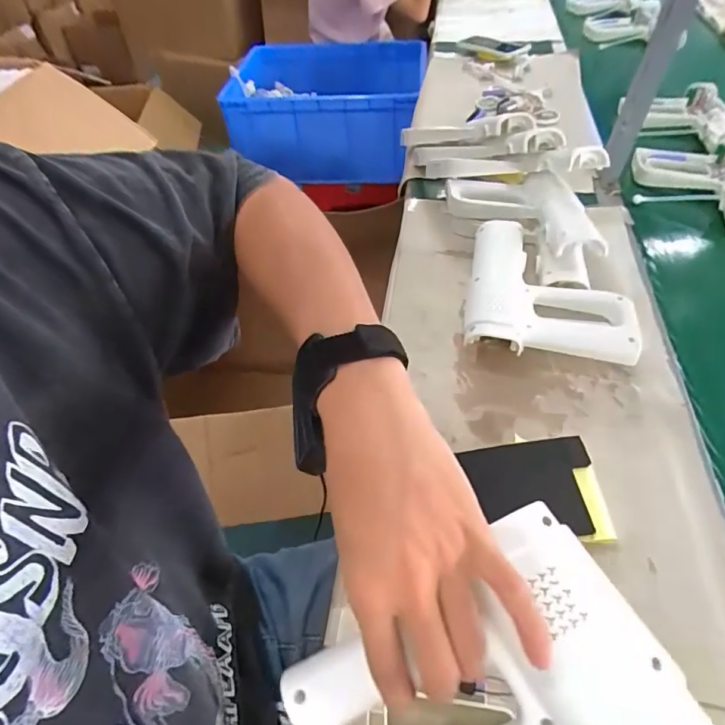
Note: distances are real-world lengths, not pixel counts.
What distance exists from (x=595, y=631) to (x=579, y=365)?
14.55 inches

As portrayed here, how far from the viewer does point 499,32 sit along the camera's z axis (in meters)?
1.37

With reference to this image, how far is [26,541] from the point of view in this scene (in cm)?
23.1

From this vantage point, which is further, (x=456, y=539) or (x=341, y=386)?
(x=341, y=386)

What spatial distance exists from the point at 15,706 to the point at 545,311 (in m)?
0.56

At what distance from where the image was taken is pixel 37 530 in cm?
23.9

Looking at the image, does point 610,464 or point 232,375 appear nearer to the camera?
point 610,464

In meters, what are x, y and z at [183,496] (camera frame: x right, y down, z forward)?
(-0.152, 0.113, 0.394)

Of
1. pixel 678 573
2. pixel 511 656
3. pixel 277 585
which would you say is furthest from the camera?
pixel 277 585

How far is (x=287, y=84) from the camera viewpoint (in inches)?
53.71

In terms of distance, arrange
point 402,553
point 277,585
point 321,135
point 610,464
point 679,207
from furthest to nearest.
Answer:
point 321,135
point 679,207
point 277,585
point 610,464
point 402,553

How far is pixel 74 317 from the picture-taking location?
0.915 ft

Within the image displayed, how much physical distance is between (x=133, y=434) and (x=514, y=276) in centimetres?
46.3

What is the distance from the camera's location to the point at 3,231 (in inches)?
9.43

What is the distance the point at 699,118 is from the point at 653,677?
107.2 centimetres

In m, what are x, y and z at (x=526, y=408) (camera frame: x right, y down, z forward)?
(0.178, 0.050, 0.506)

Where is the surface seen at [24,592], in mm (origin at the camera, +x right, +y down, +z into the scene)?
(-166, 113, 228)

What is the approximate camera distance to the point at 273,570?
1.807 ft

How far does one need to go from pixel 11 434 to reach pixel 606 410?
0.51 meters

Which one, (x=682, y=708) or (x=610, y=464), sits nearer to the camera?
(x=682, y=708)

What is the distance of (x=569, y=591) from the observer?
9.26 inches

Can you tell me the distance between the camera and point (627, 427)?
0.48 metres

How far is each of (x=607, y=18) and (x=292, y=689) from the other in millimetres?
1701
